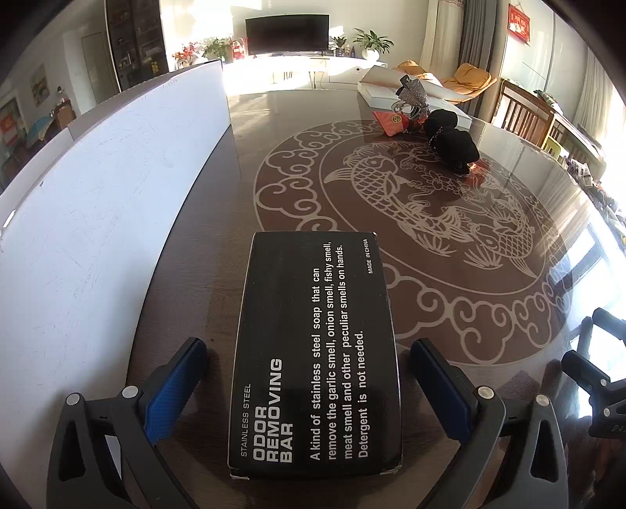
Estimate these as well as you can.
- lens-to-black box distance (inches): 3.1
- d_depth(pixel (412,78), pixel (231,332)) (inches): 4.8
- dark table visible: Yes
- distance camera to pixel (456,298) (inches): 5.1
